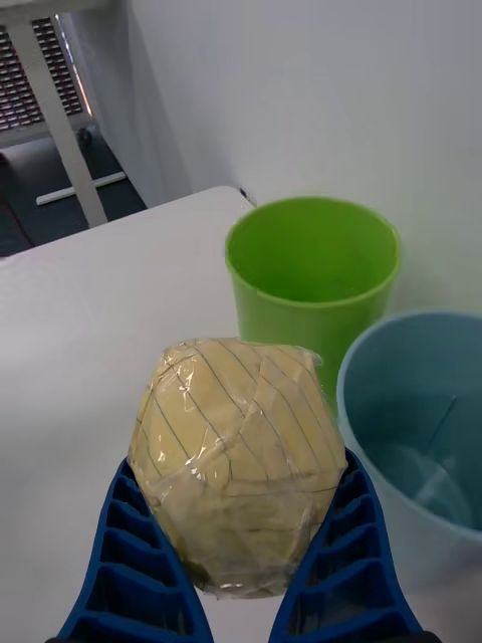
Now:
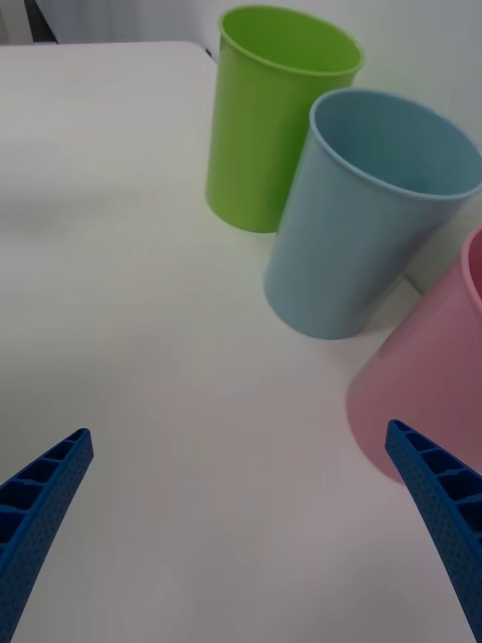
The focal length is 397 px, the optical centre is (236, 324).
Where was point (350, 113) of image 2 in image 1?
[396, 339]
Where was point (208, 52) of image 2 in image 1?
[242, 192]
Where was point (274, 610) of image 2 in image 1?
out of view
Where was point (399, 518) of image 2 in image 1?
out of view
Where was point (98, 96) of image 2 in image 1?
[137, 276]
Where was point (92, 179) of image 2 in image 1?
[132, 385]
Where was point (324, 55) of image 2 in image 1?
[356, 235]
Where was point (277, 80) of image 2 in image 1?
[298, 315]
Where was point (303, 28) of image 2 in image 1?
[326, 213]
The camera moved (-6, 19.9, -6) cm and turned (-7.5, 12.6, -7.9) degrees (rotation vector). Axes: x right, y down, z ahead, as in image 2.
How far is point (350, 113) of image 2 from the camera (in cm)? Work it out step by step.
Match in image 1: (396, 339)
Lens distortion: small
Without the rotation = (396, 339) rotated by (7.5, -12.6, 7.9) degrees = (302, 302)
Shift in y = 302 - 113 = 189 px
Pixels from centre = 302 - 324 = -22 px
Depth = (focal length × move down - pixels from centre × move ahead) / shift = (397 × 19.9 - (-22) × (-6)) / 189 = (7900.3 - 132) / 189 = 7768.3 / 189 = 41.1 cm
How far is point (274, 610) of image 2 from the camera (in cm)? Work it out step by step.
Match in image 1: out of view, so can't triangulate
Depth by eye ≈ 32.1 cm
